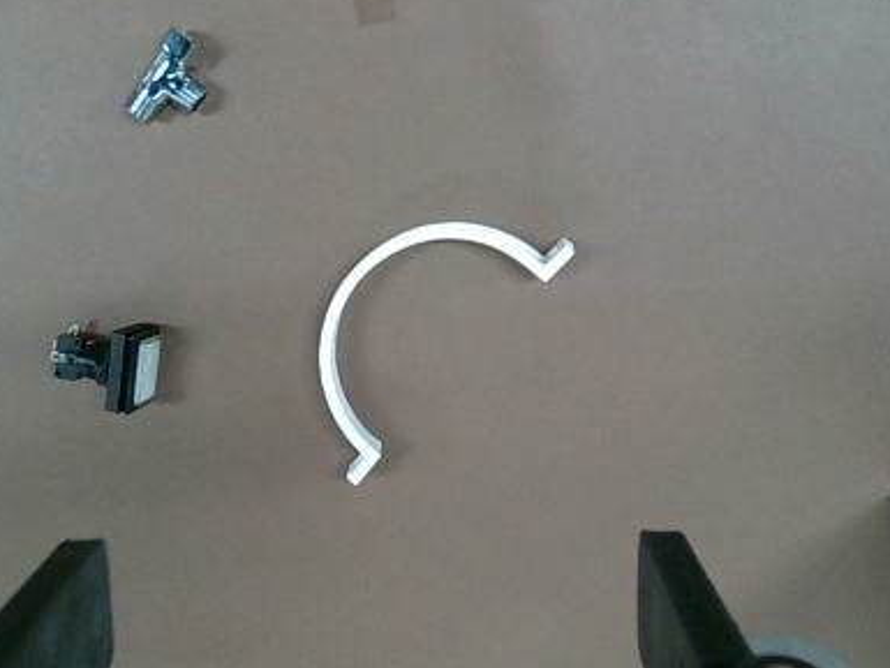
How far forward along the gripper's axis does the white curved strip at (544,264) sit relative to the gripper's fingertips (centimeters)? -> 38 centimeters
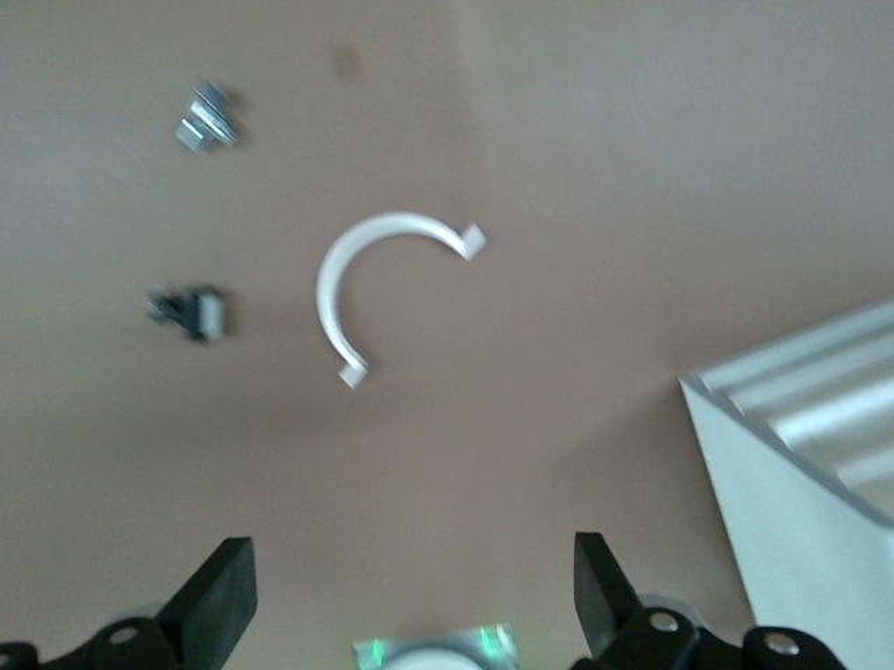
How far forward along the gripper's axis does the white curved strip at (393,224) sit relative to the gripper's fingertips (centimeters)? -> 36 centimeters
